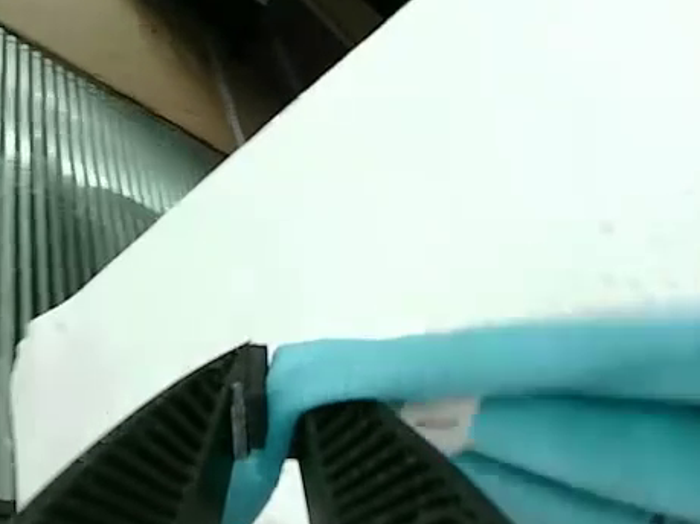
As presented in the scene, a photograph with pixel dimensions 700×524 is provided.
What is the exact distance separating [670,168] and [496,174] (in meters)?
0.099

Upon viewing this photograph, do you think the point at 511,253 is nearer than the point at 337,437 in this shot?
No

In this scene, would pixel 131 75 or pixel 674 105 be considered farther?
pixel 131 75

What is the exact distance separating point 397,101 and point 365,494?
451mm

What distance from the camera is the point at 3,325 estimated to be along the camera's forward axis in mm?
854

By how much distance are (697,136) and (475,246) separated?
0.424 ft

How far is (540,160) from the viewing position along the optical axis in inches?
16.69

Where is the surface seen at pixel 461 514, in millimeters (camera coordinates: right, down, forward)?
(14, 32, 89)

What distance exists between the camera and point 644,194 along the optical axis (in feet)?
1.244

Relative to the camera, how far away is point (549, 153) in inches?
16.65

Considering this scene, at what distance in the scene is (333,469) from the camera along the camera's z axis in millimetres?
98

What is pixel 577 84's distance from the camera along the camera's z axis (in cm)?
43.1

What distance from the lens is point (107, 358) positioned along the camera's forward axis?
0.608 m

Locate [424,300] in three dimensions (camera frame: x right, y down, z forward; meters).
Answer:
(0.046, 0.024, 0.432)

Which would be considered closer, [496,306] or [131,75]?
[496,306]

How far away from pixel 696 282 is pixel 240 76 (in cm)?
161.1

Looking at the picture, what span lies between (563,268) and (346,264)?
15.2cm

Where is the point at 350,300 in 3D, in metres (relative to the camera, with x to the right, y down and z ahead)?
(0.000, 0.026, 0.467)

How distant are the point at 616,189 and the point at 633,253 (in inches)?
1.59

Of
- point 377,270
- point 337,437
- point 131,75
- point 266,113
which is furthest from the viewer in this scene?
point 266,113

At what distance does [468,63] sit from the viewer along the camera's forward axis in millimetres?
489

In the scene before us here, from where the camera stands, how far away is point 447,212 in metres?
0.449

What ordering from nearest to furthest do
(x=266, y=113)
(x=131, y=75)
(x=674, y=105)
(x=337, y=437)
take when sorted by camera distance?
(x=337, y=437) → (x=674, y=105) → (x=131, y=75) → (x=266, y=113)
